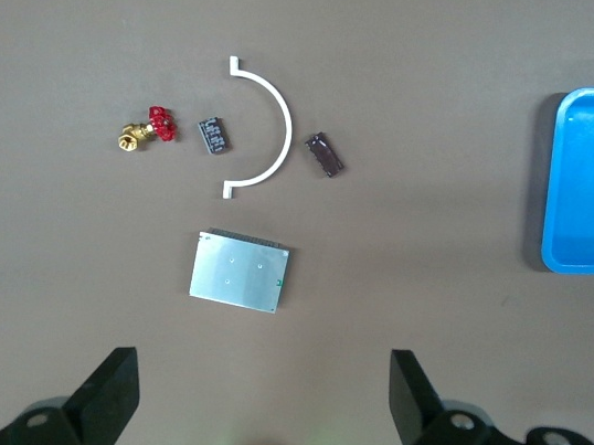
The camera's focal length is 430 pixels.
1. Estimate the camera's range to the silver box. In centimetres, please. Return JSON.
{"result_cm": 62.0}
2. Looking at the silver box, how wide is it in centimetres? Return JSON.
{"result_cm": 12.8}
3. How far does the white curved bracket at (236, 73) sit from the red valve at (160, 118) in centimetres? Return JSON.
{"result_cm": 12.2}
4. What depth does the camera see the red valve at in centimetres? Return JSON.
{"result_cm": 58.2}
